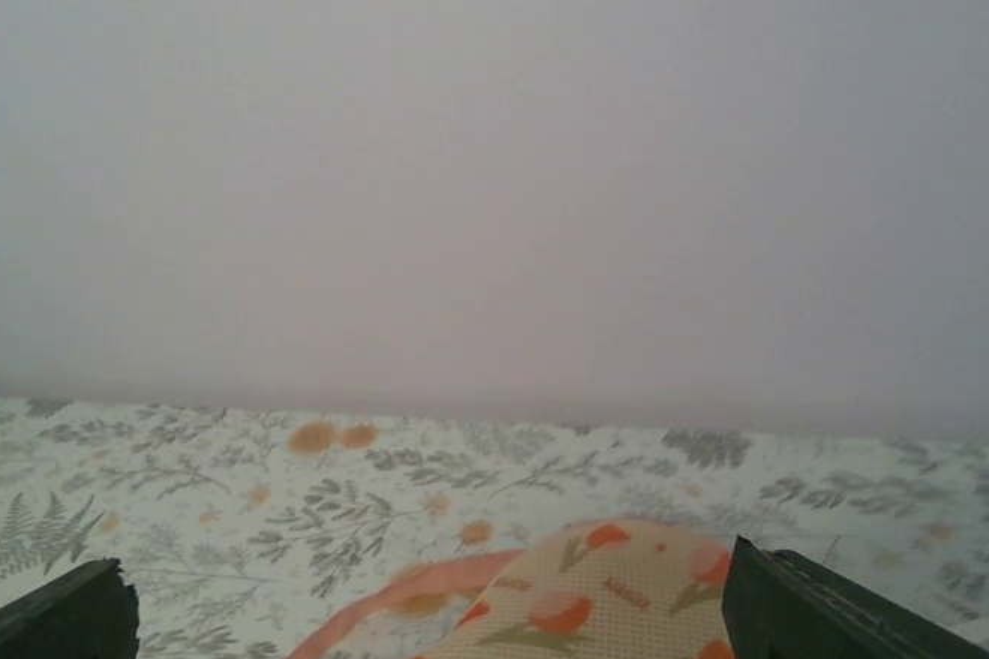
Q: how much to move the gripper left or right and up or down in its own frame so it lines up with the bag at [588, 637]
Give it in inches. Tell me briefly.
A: Move 2.6 inches to the right and 6.4 inches down.
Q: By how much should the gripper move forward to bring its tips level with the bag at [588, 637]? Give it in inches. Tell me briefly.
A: Roughly 5.5 inches.
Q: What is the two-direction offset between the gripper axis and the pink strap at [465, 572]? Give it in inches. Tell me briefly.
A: Go 0.5 inches to the right and 8.4 inches down.
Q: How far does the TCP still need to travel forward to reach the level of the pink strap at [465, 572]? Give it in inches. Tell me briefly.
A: That'd be 9.1 inches.
